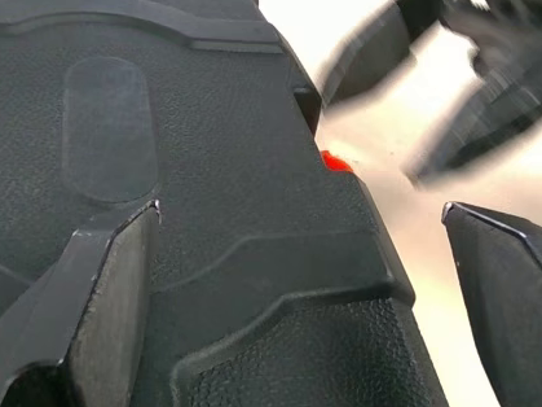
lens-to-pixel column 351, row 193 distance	13.3 centimeters
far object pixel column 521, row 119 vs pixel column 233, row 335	Pixel column 521, row 119
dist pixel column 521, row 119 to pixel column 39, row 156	12.4 centimeters
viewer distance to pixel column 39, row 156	12.0 centimeters
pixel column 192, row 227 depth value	11.6 centimeters
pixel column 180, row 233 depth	11.4 centimeters
